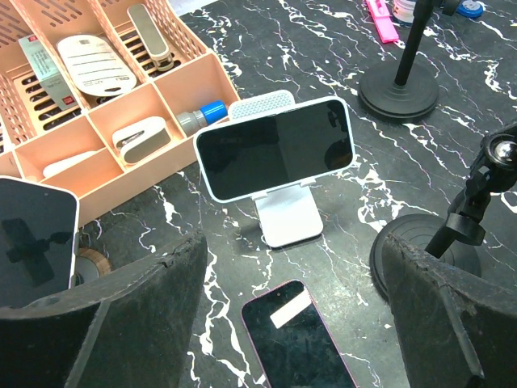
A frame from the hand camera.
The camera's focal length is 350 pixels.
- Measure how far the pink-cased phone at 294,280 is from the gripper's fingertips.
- Approximately 226 mm.
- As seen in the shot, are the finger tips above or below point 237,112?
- The finger tips appear below point 237,112 in the shot.
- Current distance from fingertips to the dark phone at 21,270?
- Around 272 mm to the dark phone at 21,270.
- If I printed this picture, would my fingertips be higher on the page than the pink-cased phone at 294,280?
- Yes.
